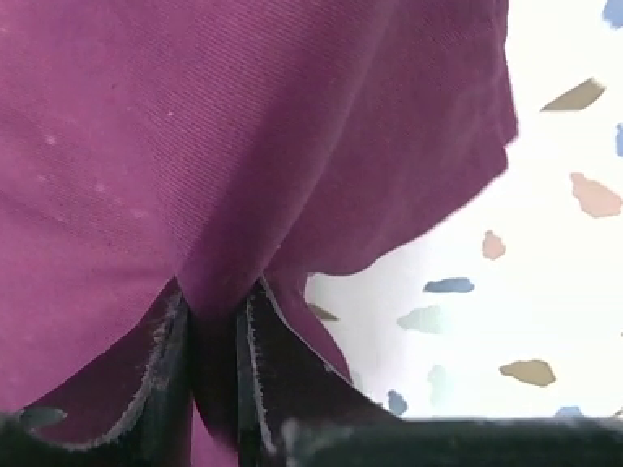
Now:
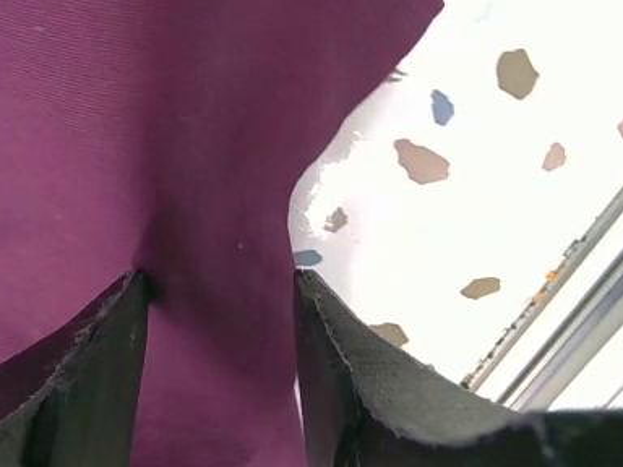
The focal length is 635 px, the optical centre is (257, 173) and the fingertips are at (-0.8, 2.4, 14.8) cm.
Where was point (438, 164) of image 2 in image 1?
[611, 200]
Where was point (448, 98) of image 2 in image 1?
out of view
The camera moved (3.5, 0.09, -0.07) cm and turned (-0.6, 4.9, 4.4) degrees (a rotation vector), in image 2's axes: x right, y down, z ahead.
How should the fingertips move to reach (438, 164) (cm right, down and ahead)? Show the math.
Same point in image 1: (611, 200)
Lens distortion: small
With the camera's turn undone = (611, 200) rotated by (0.6, -4.9, -4.4) degrees = (544, 168)
Parallax in x = 544 - 438 = 106 px
Pixels from centre = 544 - 257 = 287 px
Depth = (focal length * move right - pixels from centre * move ahead) / parallax = (635 * 3.5 - 287 * (-0.07)) / 106 = (2222.5 - (-20.09)) / 106 = 2242.59 / 106 = 21.2 cm
Right of the camera = (x - centre x) * depth / focal length = (438 - 257) * 21.2 / 635 = 6.0 cm
Down from the camera = (y - centre y) * depth / focal length = (164 - 173) * 21.2 / 635 = -0.3 cm
Offset = (right, down, depth) - fingertips = (6.0, -0.3, 21.2) - (-0.8, 2.4, 14.8) = (6.8, -2.7, 6.4) cm
Between the fingers? no
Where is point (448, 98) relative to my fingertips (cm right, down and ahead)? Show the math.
Same point in image 1: out of view, so can't triangulate
Depth ~ 19.7 cm
Right of the camera = (x - centre x) * depth / focal length = (448 - 257) * 19.7 / 635 = 5.9 cm
Down from the camera = (y - centre y) * depth / focal length = (98 - 173) * 19.7 / 635 = -2.3 cm
Offset = (right, down, depth) - fingertips = (5.9, -2.3, 19.7) - (-0.8, 2.4, 14.8) = (6.7, -4.7, 4.9) cm
Between the fingers? no
